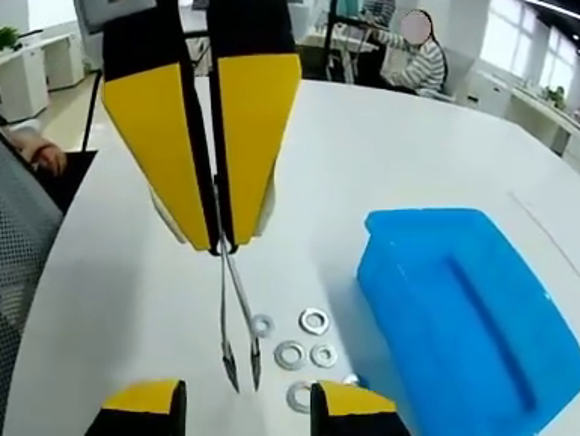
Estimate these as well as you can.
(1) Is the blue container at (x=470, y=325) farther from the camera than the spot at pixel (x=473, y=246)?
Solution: nope
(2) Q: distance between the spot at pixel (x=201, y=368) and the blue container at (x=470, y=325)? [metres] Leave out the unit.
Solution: 0.194
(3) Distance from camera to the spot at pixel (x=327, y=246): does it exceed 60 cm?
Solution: nope
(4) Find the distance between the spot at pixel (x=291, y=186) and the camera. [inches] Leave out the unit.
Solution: 12.5
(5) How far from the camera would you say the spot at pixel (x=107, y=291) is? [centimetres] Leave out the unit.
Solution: 18.5
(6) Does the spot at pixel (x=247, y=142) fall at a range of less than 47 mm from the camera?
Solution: nope
